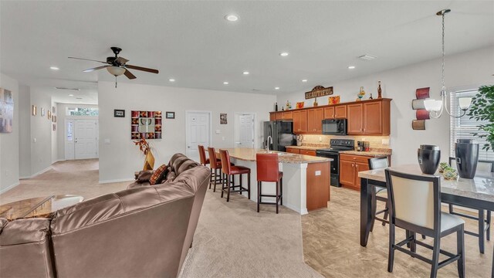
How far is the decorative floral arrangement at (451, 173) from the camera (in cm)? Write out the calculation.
Opposite edges: (441, 174), (457, 174)
Real span ≈ 15.3 cm
Span in the image = 457 - 441 = 16 px
Focal length ≈ 240 px
Depth = focal length × real span / span in the image = 240 × 15.3 / 16 = 229.5 cm
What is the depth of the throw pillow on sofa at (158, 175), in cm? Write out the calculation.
Opposite edges: (167, 166), (150, 184)
Real span ≈ 38.2 cm
Span in the image = √((167 - 150)² + (184 - 166)²) = 25 px
Depth = focal length × real span / span in the image = 240 × 38.2 / 25 = 366.7 cm
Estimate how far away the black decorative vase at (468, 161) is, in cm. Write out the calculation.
Opposite edges: (466, 138), (464, 178)
Real span ≈ 38.4 cm
Span in the image = √((466 - 464)² + (178 - 138)²) = 40 px
Depth = focal length × real span / span in the image = 240 × 38.4 / 40 = 230.4 cm
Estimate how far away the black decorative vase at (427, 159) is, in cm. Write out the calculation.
Opposite edges: (429, 144), (429, 174)
Real span ≈ 29.0 cm
Span in the image = 174 - 144 = 30 px
Depth = focal length × real span / span in the image = 240 × 29.0 / 30 = 232.0 cm
